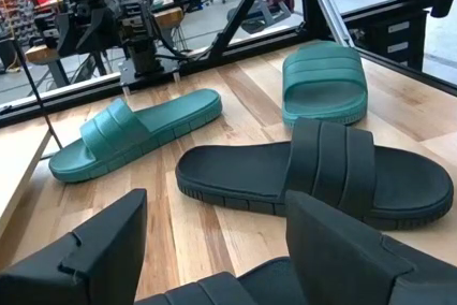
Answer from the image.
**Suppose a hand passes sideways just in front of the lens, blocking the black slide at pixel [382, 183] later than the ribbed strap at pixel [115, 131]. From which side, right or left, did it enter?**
Left

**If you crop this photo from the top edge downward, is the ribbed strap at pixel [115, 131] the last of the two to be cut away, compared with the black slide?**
No

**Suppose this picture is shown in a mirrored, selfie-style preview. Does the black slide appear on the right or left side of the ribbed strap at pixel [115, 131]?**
Left

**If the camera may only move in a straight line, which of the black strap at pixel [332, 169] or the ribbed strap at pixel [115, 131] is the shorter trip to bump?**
The black strap

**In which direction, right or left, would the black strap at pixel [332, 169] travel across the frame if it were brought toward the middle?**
Left

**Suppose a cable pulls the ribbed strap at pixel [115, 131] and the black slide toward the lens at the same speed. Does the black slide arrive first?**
Yes

